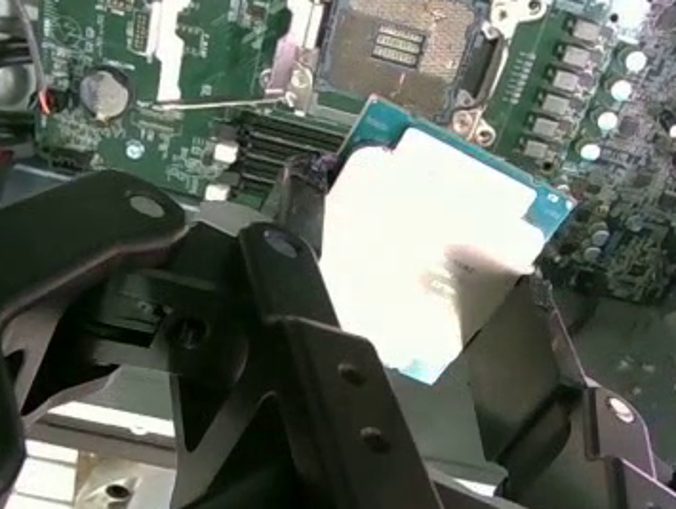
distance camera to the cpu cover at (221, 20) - 0.31 metres.
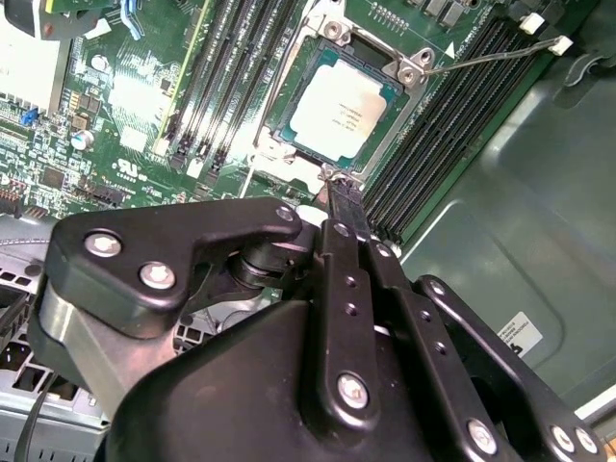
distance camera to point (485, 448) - 0.06 metres.
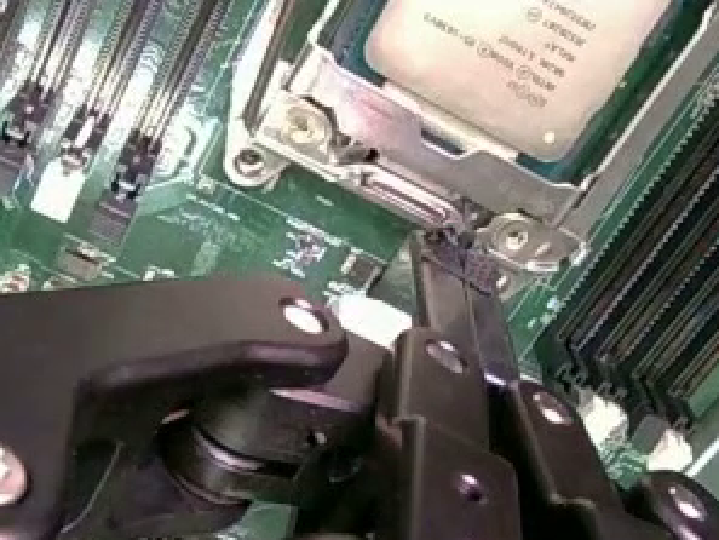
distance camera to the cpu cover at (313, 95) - 0.17 metres.
